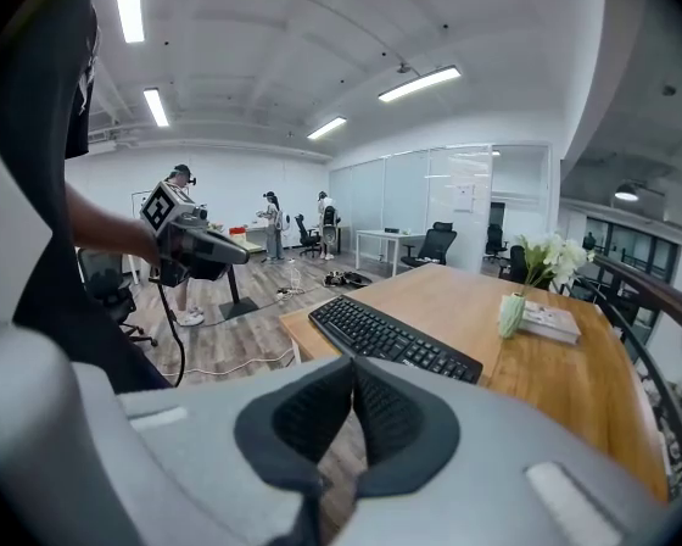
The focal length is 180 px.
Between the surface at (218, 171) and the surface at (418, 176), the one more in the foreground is the surface at (418, 176).
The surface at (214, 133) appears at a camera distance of 3.33 m.
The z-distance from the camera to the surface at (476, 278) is 0.83 m.
